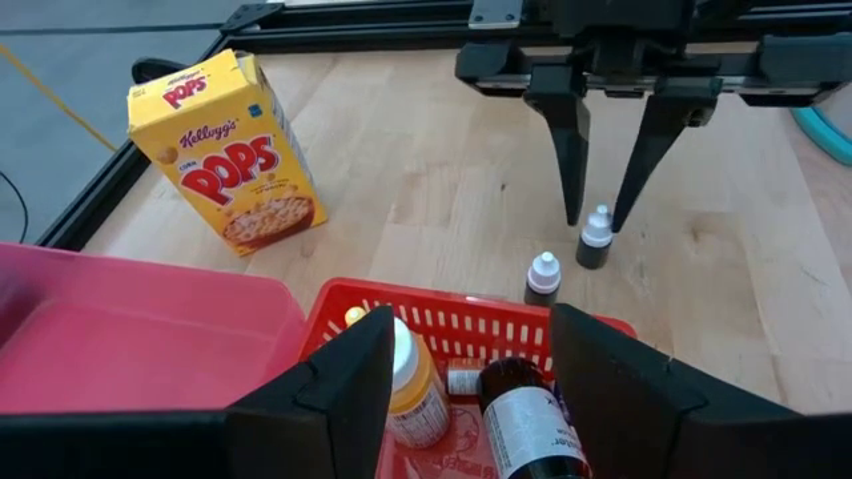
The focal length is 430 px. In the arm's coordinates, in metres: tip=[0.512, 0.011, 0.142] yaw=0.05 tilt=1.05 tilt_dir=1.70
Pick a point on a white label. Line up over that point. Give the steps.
White label: at (530, 433)
Going straight down, the gripper lands at: (483, 436)
Error right in the picture ≈ 0.019 m
Error up in the picture ≈ -0.004 m
Picture right, in the arm's axes = (cos(yaw), sin(yaw)) = (cos(0.05), sin(0.05)) = (0.999, 0.050)
Picture up, in the arm's axes = (-sin(yaw), cos(yaw)) = (-0.050, 0.999)
Move = error right × picture right + error up × picture up = 0.019 × (0.999, 0.050) + (-0.004) × (-0.050, 0.999) = (0.019, -0.003) m
Target = tip + move = (0.512, 0.011) + (0.019, -0.003) = (0.531, 0.008) m
Distance to move = √(0.019² + (-0.003)²) = 0.019 m
Lined up before moving (within 0.02 m)? 0.019 < 0.02, so yes
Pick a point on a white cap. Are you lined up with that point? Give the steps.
White cap: at (542, 274)
Going straight down, the gripper lands at: (483, 436)
Error right in the picture ≈ 0.038 m
Error up in the picture ≈ 0.078 m
Picture right, in the arm's axes = (cos(yaw), sin(yaw)) = (cos(0.05), sin(0.05)) = (0.999, 0.050)
Picture up, in the arm's axes = (-sin(yaw), cos(yaw)) = (-0.050, 0.999)
Move = error right × picture right + error up × picture up = 0.038 × (0.999, 0.050) + 0.078 × (-0.050, 0.999) = (0.034, 0.080) m
Target = tip + move = (0.512, 0.011) + (0.034, 0.080) = (0.546, 0.091) m
Distance to move = √(0.034² + 0.080²) = 0.087 m
Lined up (within 0.02 m)? 0.087 ≥ 0.02, so no
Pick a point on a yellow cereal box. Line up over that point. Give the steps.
Yellow cereal box: at (211, 132)
Going straight down, the gripper lands at: (483, 436)
Error right in the picture ≈ -0.138 m
Error up in the picture ≈ 0.145 m
Picture right, in the arm's axes = (cos(yaw), sin(yaw)) = (cos(0.05), sin(0.05)) = (0.999, 0.050)
Picture up, in the arm's axes = (-sin(yaw), cos(yaw)) = (-0.050, 0.999)
Move = error right × picture right + error up × picture up = -0.138 × (0.999, 0.050) + 0.145 × (-0.050, 0.999) = (-0.145, 0.138) m
Target = tip + move = (0.512, 0.011) + (-0.145, 0.138) = (0.367, 0.149) m
Distance to move = √((-0.145)² + 0.138²) = 0.200 m
Lined up before moving (within 0.02 m)? 0.200 ≥ 0.02, so no
